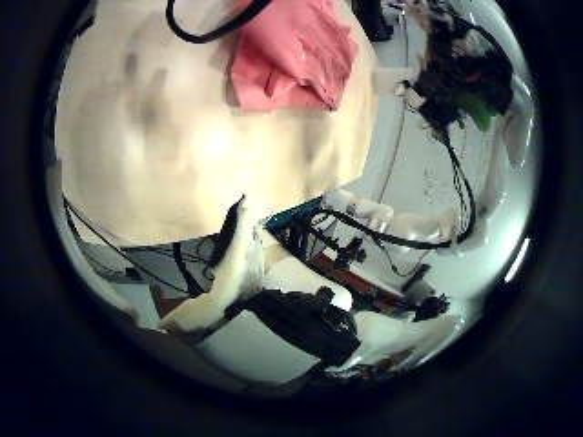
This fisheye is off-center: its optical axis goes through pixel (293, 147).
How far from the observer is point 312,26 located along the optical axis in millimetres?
219

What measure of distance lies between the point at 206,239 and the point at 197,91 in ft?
1.605

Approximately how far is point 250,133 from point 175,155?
0.430ft

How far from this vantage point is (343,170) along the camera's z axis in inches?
24.02

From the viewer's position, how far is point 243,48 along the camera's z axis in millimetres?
174

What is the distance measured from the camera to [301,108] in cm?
32.0

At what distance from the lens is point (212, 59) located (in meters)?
0.163

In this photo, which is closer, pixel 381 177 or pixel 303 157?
pixel 303 157

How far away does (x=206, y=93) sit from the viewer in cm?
17.5

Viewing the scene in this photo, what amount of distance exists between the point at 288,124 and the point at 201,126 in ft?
0.590

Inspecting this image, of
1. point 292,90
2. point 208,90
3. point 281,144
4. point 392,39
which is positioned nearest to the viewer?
point 208,90

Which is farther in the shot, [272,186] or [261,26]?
[272,186]

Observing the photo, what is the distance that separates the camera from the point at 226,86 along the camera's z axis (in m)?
0.192

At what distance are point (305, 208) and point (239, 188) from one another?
1.226 ft

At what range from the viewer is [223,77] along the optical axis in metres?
0.184

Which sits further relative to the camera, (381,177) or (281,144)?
(381,177)

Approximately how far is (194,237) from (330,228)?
149.6cm

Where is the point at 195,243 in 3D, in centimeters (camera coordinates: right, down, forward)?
(-34.7, 34.0, 35.5)

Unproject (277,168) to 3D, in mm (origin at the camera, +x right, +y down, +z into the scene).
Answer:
(-37, 49, 318)

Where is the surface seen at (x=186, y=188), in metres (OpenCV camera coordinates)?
(-0.173, 0.066, 0.182)

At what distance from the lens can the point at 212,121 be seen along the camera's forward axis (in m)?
0.192

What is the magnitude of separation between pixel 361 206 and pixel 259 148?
49.3 centimetres

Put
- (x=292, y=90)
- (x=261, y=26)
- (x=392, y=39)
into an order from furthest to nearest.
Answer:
(x=392, y=39) → (x=292, y=90) → (x=261, y=26)
